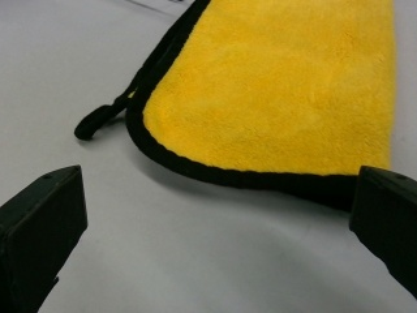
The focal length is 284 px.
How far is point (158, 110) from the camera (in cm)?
17.5
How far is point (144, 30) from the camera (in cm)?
26.3
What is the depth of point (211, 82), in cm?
18.7
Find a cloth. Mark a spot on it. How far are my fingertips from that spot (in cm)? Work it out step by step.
Where the fingertips would meet: at (213, 173), depth ≈ 11.2 cm
Cloth: at (279, 91), depth ≈ 17.4 cm
Ahead = object depth − fingertip depth = 17.4 − 11.2 = 6.2 cm
Right of the fingertips ≈ 4.6 cm
Down from the fingertips ≈ -4.6 cm
Distance = √(ahead² + right² + down²) = √(6.2² + 4.6² + (-4.6)²) = 9.0 cm
